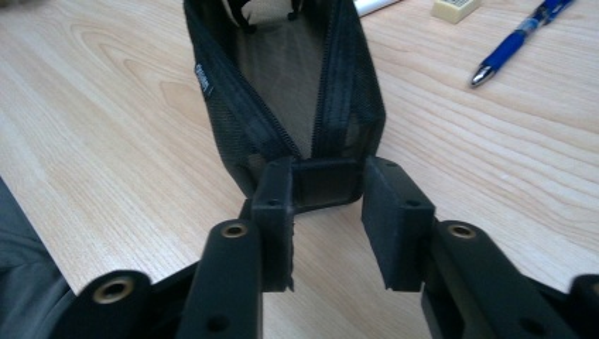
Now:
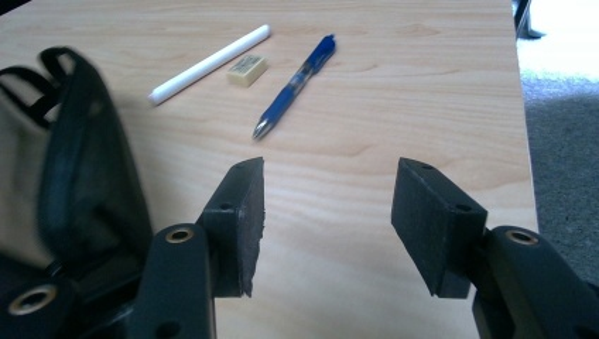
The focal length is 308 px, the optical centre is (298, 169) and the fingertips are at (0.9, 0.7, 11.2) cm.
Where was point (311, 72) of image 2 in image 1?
[544, 21]
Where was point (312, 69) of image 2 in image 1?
[547, 18]
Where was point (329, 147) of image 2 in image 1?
[568, 116]
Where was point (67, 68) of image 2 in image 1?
out of view
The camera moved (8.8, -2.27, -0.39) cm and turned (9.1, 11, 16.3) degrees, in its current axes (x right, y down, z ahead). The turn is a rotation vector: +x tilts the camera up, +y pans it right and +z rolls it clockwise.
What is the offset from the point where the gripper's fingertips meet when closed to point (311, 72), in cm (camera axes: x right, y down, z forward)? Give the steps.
Match in image 1: (544, 21)
Lens distortion: small
Without the rotation = (544, 21) rotated by (-9.1, -11, -16.3) degrees = (413, 45)
Shift in x = 413 - 311 = 102 px
Pixels from centre = 413 - 298 = 115 px
Depth = (focal length · move right - pixels from centre · move ahead) / shift = (308 · 8.8 - 115 · (-0.39)) / 102 = (2710.4 - (-44.85)) / 102 = 2755.25 / 102 = 27.0 cm
Right of the camera = (x - centre x) · depth / focal length = (311 - 298) · 27.0 / 308 = 1.1 cm
Down from the camera = (y - centre y) · depth / focal length = (72 - 169) · 27.0 / 308 = -8.5 cm
Offset = (right, down, depth) - fingertips = (1.1, -8.5, 27.0) - (0.9, 0.7, 11.2) = (0.2, -9.2, 15.8) cm
Between the fingers? no
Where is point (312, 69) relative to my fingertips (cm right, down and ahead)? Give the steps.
Match in image 1: (547, 18)
Lens distortion: small
Without the rotation = (547, 18) rotated by (-9.1, -11, -16.3) degrees = (414, 42)
Shift in x = 414 - 312 = 102 px
Pixels from centre = 414 - 298 = 116 px
Depth = (focal length · move right - pixels from centre · move ahead) / shift = (308 · 8.8 - 116 · (-0.39)) / 102 = (2710.4 - (-45.24)) / 102 = 2755.64 / 102 = 27.0 cm
Right of the camera = (x - centre x) · depth / focal length = (312 - 298) · 27.0 / 308 = 1.2 cm
Down from the camera = (y - centre y) · depth / focal length = (69 - 169) · 27.0 / 308 = -8.8 cm
Offset = (right, down, depth) - fingertips = (1.2, -8.8, 27.0) - (0.9, 0.7, 11.2) = (0.3, -9.5, 15.8) cm
Between the fingers? no
